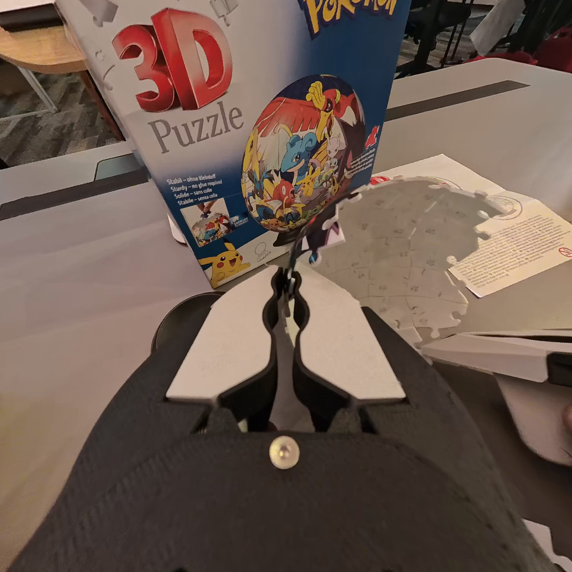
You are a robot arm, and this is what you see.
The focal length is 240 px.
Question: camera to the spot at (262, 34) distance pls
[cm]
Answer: 12.3 cm.

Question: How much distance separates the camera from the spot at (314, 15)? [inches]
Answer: 5.1 in.

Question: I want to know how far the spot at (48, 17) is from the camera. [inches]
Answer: 6.2 in.

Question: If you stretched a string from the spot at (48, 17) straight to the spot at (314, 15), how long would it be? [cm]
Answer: 17.8 cm.

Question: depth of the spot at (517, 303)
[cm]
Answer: 20.0 cm.

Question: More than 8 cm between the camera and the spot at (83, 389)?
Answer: Yes.

